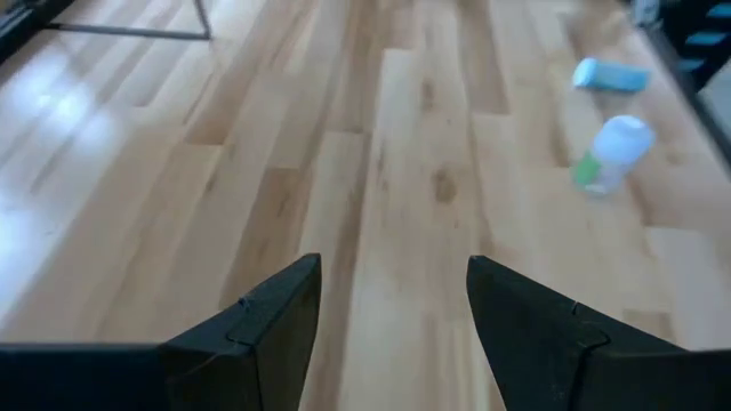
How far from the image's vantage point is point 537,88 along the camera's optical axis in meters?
0.39

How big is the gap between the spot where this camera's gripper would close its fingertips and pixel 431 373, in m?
0.14

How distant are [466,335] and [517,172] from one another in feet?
0.50

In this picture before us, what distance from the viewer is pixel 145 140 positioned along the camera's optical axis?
0.33 m

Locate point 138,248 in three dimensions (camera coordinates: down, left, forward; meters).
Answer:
(0.029, 0.169, 0.271)

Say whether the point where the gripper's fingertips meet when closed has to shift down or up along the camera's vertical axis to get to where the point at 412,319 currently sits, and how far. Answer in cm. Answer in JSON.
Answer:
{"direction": "down", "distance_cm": 5.4}

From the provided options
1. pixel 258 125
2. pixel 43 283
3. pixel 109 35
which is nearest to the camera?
pixel 43 283

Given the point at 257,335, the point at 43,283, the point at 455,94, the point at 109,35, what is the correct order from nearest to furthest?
the point at 257,335
the point at 43,283
the point at 455,94
the point at 109,35

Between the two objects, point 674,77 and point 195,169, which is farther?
point 674,77

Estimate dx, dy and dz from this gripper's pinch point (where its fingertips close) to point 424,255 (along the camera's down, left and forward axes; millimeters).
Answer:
(15, -31, 163)

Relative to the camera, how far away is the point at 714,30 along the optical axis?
1.798 ft

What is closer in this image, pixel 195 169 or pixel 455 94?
pixel 195 169

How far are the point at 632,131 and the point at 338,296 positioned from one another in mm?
238

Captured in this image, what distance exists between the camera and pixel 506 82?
392 mm

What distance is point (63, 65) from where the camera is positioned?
397mm

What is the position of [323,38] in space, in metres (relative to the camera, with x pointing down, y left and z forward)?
(-0.201, 0.052, 0.434)

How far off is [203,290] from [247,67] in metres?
0.26

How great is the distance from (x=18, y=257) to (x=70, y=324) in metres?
0.07

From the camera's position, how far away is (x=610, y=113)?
0.37 m

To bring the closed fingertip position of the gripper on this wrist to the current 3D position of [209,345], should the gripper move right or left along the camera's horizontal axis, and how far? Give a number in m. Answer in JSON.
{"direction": "left", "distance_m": 0.035}

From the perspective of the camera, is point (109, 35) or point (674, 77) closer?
point (674, 77)

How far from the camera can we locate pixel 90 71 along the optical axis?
0.39m

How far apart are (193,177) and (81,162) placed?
0.10m

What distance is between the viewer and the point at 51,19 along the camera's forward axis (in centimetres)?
44.8

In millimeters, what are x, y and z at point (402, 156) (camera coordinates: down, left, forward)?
(-46, -30, 327)

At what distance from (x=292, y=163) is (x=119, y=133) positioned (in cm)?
16.9

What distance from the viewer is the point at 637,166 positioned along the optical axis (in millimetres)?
326
